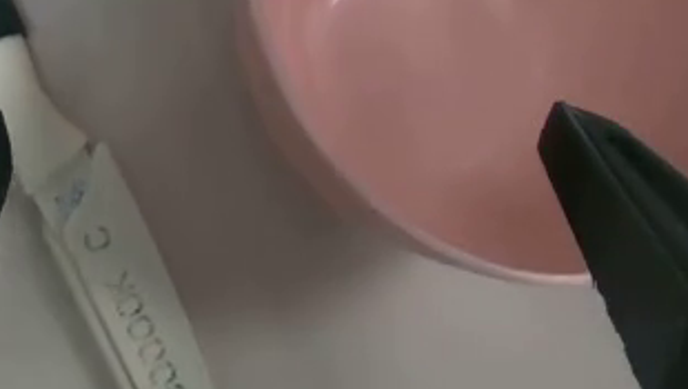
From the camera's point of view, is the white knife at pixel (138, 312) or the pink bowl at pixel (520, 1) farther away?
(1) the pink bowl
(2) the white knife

(1) the pink bowl

